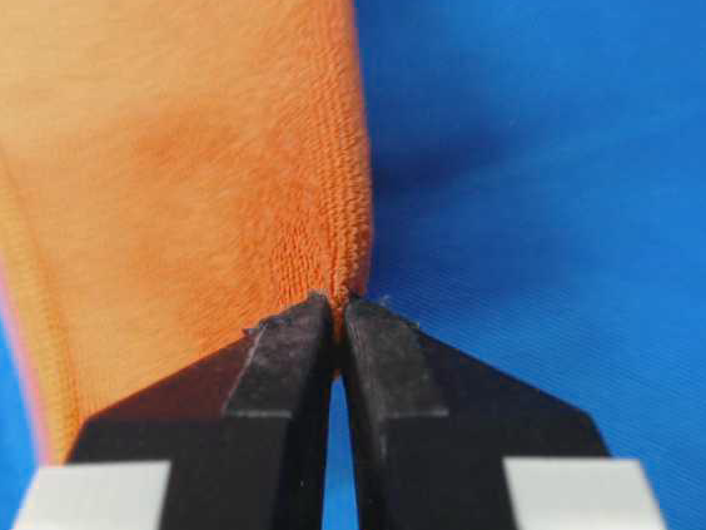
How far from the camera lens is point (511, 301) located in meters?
0.254

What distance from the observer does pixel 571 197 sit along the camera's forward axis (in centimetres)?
25.7

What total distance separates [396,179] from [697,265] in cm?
9.6

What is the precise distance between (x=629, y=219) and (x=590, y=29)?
0.206 ft

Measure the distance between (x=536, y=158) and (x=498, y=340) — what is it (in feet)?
0.193

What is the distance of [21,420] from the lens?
256mm

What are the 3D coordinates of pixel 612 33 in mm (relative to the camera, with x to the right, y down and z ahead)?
(83, -74, 263)

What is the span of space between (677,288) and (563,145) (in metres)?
0.056

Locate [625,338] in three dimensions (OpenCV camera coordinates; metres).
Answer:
(0.083, 0.023, 0.249)

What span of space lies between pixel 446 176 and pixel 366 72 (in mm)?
43

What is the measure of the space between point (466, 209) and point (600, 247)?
43 mm

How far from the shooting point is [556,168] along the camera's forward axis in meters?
0.259

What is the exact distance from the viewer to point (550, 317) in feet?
0.827

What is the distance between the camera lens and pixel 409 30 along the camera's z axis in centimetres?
26.8

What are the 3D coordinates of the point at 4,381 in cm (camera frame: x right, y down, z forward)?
(-11.2, 3.7, 25.7)

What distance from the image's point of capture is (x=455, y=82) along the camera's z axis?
26.5cm

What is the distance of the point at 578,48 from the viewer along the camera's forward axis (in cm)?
26.3

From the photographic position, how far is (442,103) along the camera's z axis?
0.264 meters
